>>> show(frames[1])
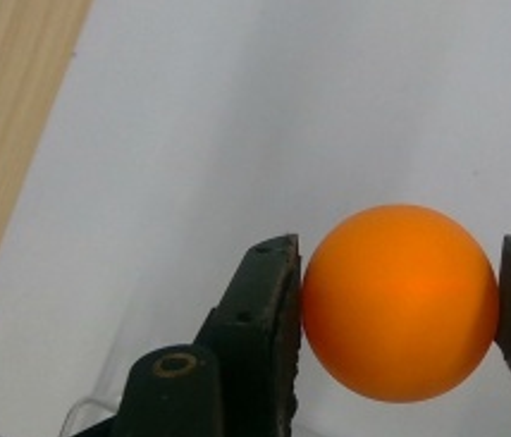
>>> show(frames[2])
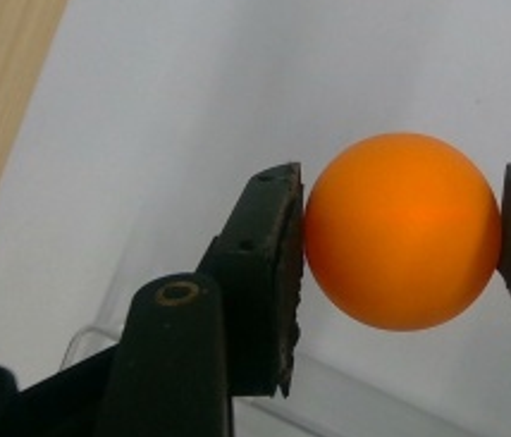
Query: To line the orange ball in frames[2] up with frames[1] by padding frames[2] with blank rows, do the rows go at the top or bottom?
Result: Top
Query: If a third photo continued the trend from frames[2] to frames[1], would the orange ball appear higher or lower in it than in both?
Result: Lower
